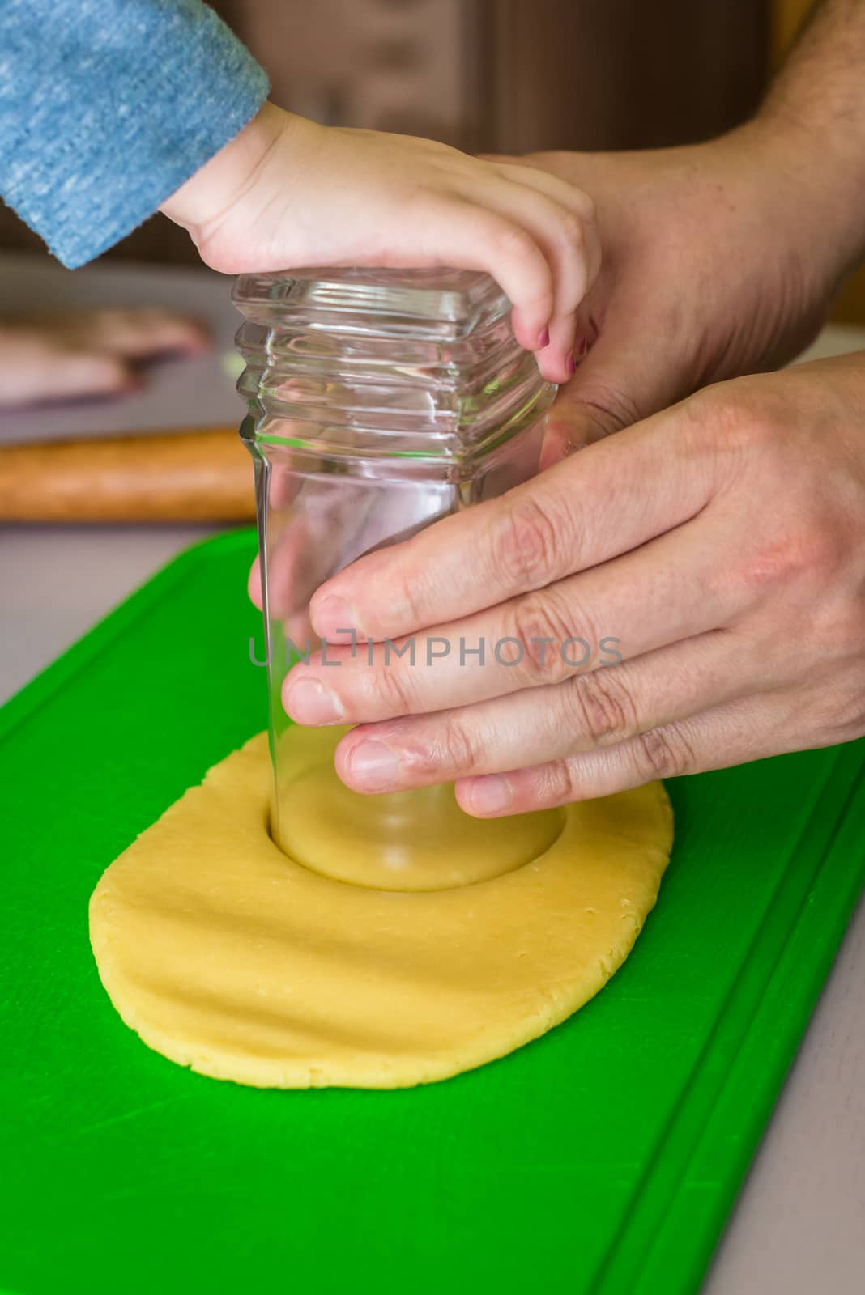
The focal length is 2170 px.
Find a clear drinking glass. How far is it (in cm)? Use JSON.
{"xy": [358, 487], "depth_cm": 50.3}
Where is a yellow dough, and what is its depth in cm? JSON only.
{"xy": [355, 944], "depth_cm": 51.4}
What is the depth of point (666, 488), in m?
0.481
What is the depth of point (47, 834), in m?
0.569
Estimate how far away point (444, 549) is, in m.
0.474
